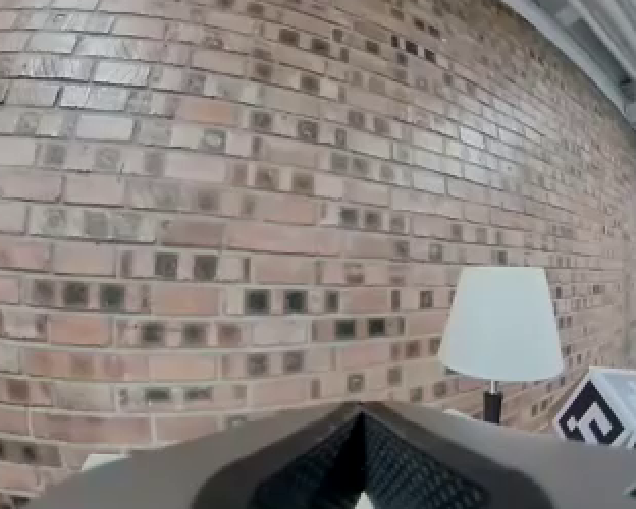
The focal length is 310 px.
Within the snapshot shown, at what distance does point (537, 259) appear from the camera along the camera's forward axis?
89.7 centimetres

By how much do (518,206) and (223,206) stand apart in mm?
892

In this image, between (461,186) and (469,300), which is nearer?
(469,300)

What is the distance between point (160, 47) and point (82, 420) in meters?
0.722

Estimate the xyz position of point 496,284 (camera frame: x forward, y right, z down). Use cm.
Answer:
(44.4, 28.5, 4.9)

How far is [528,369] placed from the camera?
0.382m

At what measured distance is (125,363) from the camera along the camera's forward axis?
1.571 feet

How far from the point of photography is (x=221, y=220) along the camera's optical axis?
55.7 cm

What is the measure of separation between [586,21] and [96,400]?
2.391m

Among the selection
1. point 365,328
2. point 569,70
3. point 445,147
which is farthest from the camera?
point 569,70

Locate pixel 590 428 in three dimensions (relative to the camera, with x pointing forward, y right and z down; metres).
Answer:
(0.157, 0.196, 0.130)

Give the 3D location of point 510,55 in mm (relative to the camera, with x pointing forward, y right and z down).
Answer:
(950, 753, -797)

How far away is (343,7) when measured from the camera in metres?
0.681

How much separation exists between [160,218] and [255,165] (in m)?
0.206

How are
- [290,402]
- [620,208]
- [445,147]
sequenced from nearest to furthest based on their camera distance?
[290,402]
[445,147]
[620,208]

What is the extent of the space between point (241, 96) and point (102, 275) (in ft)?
1.411

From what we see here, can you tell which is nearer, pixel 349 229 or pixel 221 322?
pixel 221 322

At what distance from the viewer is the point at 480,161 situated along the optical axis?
81.9 centimetres

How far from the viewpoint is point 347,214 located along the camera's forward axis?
650 millimetres

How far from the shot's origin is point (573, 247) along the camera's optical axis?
3.318 feet

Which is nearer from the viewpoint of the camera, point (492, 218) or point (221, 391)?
point (221, 391)

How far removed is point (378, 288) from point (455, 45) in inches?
33.11

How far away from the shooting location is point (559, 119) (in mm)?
1054
